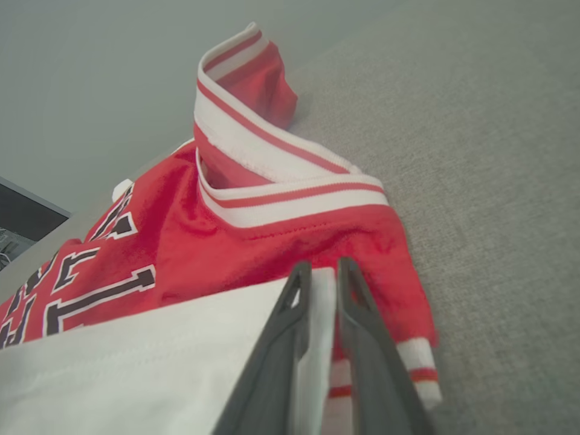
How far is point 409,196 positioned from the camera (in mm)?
133

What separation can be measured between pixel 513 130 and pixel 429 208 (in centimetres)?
5.1

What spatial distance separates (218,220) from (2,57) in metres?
0.605

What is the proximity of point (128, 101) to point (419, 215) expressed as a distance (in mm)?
597

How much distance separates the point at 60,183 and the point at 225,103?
70.9 cm

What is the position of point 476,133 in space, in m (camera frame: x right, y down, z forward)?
(0.087, -0.039, 0.130)

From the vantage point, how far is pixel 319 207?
125mm

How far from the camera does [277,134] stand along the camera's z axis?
0.474 feet

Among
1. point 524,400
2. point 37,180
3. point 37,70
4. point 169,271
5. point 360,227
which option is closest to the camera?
point 524,400

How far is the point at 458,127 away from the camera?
0.451 ft

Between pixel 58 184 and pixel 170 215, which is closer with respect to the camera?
pixel 170 215

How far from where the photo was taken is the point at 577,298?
0.082m

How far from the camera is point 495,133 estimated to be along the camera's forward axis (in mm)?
125

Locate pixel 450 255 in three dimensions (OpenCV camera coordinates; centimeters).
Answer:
(6.2, 1.5, 11.0)

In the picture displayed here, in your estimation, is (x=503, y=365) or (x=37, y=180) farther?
(x=37, y=180)

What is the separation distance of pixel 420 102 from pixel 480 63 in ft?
0.124

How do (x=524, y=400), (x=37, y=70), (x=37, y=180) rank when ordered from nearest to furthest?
(x=524, y=400), (x=37, y=70), (x=37, y=180)

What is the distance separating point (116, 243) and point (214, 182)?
6.3 centimetres

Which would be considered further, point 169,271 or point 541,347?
point 169,271

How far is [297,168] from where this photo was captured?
5.49 inches

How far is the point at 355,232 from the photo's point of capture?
0.121 metres

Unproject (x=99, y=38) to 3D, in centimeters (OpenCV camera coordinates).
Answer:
(-29.8, -28.1, 48.5)

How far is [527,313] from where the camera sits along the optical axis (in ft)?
0.288
